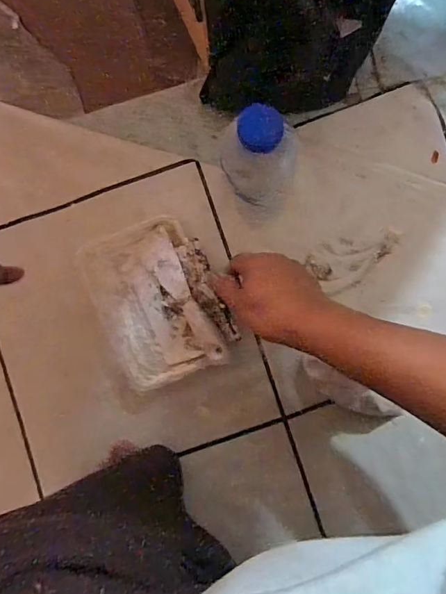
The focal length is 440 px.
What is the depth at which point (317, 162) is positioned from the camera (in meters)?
0.496

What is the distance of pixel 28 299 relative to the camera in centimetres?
52.4

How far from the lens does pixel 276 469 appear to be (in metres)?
0.517

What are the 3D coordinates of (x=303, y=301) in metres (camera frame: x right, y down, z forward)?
(0.067, 0.002, 0.355)

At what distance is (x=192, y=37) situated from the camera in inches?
19.55

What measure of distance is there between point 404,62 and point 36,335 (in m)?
0.541

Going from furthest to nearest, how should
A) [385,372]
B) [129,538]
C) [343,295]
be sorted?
[343,295], [129,538], [385,372]

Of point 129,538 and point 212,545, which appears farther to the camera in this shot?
point 212,545

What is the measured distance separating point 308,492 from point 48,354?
334mm

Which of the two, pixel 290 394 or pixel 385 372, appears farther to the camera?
pixel 290 394

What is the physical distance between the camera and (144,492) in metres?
0.471

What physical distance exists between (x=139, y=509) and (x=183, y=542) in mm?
61

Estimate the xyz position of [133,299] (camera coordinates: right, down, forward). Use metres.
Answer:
(-0.102, 0.000, 0.515)

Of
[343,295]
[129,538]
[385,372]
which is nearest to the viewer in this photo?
[385,372]

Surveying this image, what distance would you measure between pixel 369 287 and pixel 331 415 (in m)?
0.150

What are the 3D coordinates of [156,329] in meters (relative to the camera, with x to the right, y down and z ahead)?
(-0.074, 0.034, 0.517)

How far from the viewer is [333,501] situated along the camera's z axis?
1.674 ft

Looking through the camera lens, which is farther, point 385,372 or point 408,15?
point 408,15

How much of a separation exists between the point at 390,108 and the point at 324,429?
0.377 meters

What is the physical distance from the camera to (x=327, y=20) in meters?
0.436

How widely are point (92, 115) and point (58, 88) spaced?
52mm

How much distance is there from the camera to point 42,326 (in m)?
0.529

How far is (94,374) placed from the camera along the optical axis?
52.7 cm
